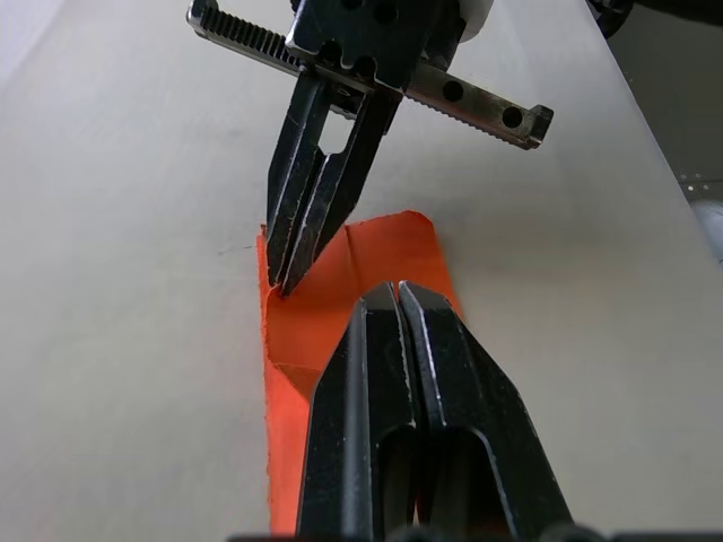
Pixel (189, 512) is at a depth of 13cm.
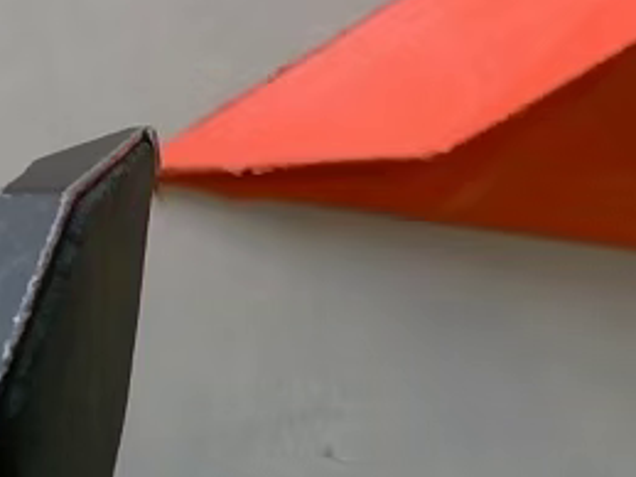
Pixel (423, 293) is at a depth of 16cm.
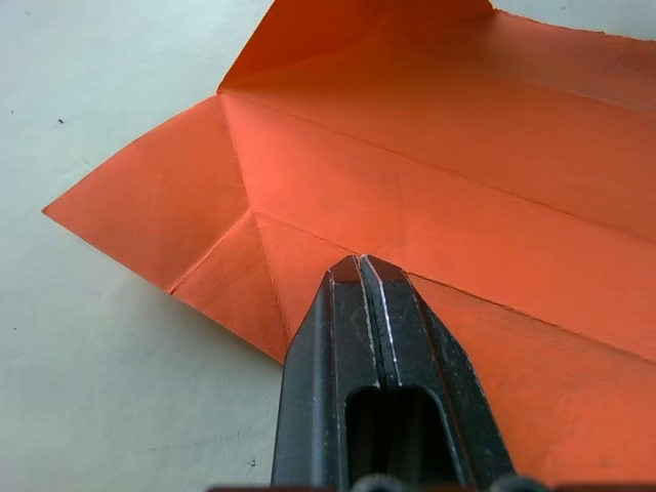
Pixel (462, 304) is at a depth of 10cm.
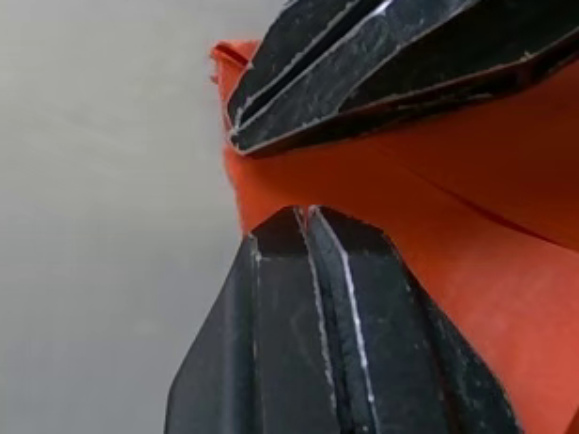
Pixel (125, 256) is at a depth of 10cm.
